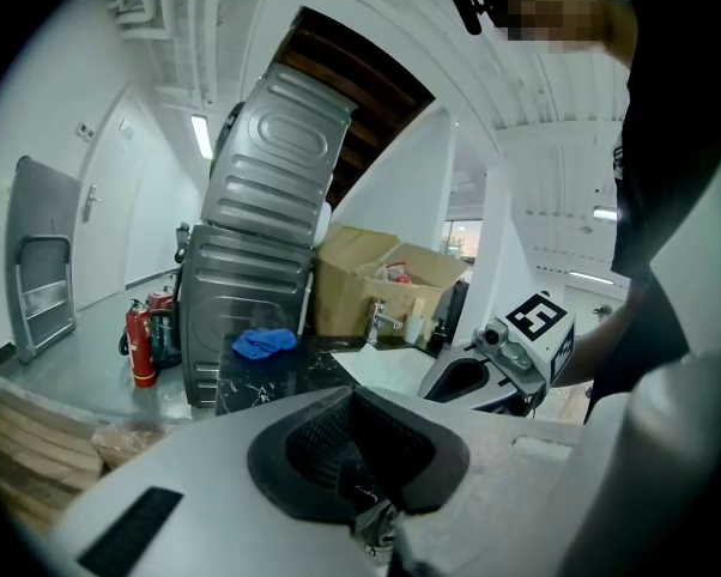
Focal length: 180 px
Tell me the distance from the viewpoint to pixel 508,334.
16.9 cm

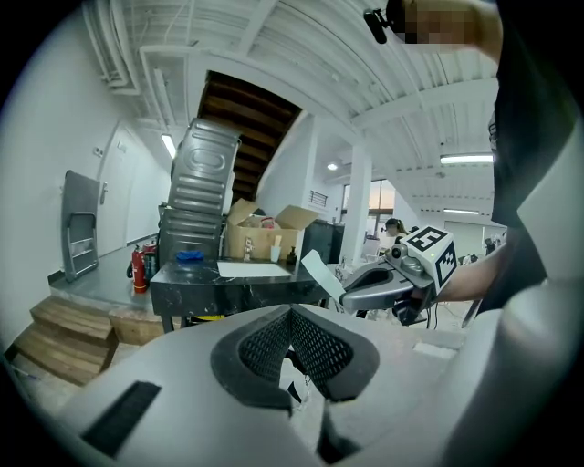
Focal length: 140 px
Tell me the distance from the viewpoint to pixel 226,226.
124.0 cm

